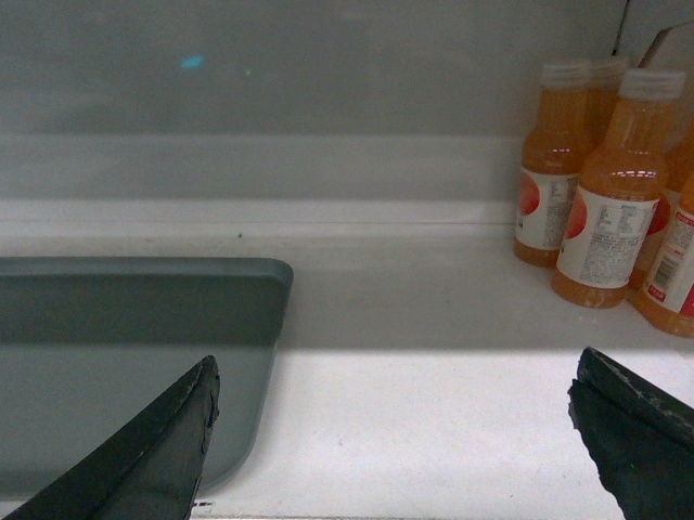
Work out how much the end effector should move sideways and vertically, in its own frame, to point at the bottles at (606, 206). right by 19.4cm; down by 6.4cm
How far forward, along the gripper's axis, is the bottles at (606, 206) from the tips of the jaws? 25.9cm
